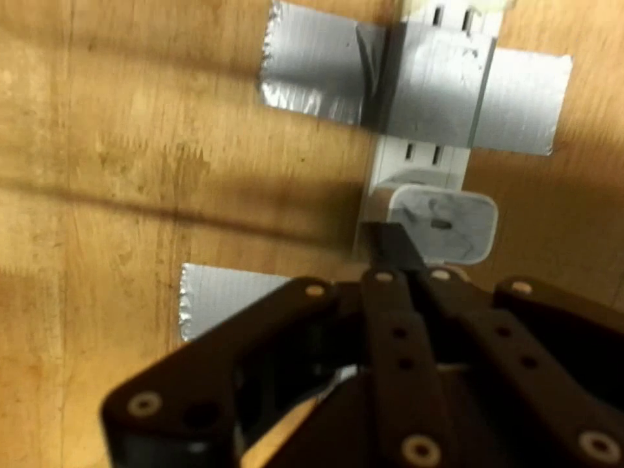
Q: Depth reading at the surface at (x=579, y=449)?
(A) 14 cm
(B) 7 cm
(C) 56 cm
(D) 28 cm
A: (B)
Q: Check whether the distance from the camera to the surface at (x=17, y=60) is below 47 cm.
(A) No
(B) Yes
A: (B)
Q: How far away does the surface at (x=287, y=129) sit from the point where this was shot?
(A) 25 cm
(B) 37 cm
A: (A)
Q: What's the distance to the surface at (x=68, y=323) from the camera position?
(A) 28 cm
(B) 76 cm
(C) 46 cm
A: (A)
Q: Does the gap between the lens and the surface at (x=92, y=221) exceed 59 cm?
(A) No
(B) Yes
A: (A)
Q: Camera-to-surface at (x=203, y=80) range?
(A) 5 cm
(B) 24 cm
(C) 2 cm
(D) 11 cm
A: (B)
